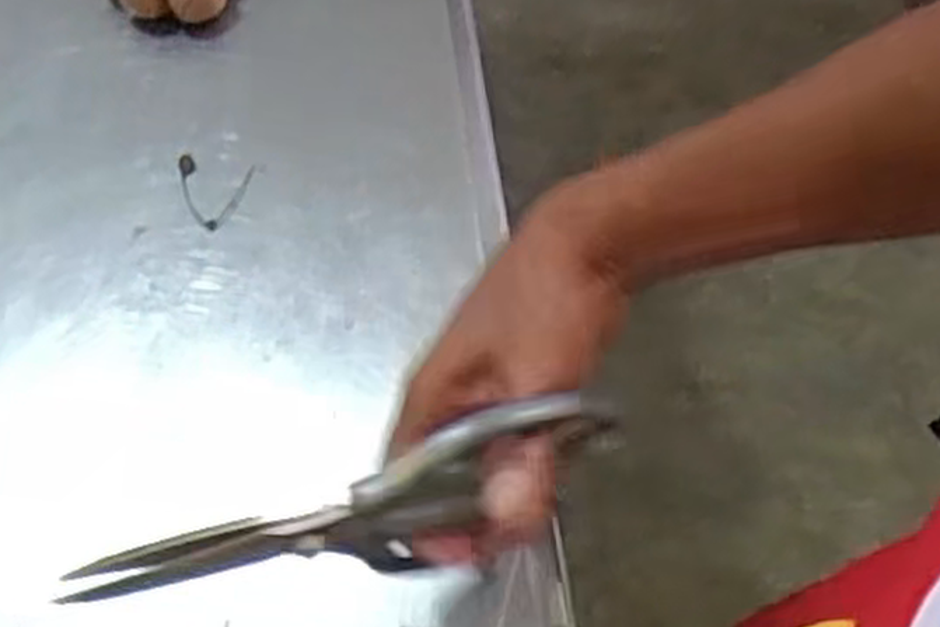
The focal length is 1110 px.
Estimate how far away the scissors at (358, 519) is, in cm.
39.5
